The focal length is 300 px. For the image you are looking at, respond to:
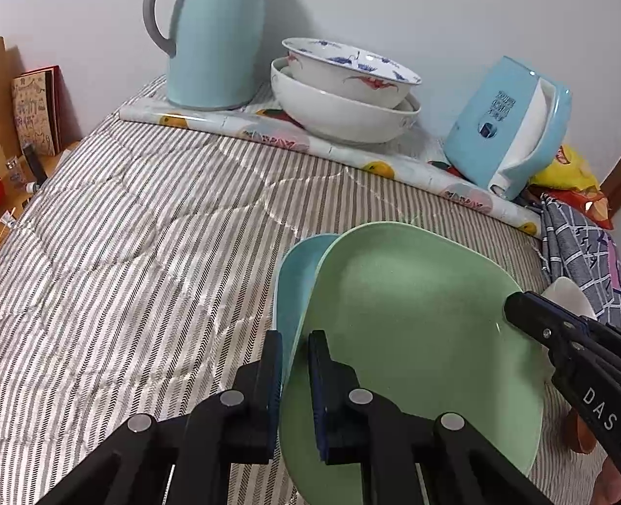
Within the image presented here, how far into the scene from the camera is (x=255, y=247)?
244 millimetres

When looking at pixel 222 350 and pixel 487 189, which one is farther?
pixel 487 189

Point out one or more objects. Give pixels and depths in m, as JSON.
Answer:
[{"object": "green plate", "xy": [415, 344], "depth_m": 0.158}, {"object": "blue plate", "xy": [298, 281], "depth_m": 0.188}, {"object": "striped quilt", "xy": [128, 266], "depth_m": 0.204}]

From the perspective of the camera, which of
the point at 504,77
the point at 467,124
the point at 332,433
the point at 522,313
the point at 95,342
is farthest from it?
the point at 467,124

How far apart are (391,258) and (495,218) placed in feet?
0.950

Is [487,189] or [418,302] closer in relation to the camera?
[418,302]

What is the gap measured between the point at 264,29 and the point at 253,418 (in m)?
0.491

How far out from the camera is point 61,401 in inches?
5.14

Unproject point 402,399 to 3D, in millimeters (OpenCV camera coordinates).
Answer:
(49, 77, 139)

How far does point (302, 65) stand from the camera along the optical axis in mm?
283

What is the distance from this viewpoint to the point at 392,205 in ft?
1.037

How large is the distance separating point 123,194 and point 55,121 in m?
0.488

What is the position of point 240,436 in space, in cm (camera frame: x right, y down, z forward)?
(-1.8, 4.8, 6.6)

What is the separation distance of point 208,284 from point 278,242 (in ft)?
0.231

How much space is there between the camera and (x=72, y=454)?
0.372 feet

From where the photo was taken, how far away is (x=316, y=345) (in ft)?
0.349

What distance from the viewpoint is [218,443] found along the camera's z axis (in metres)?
0.058

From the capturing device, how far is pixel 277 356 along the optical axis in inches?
3.92
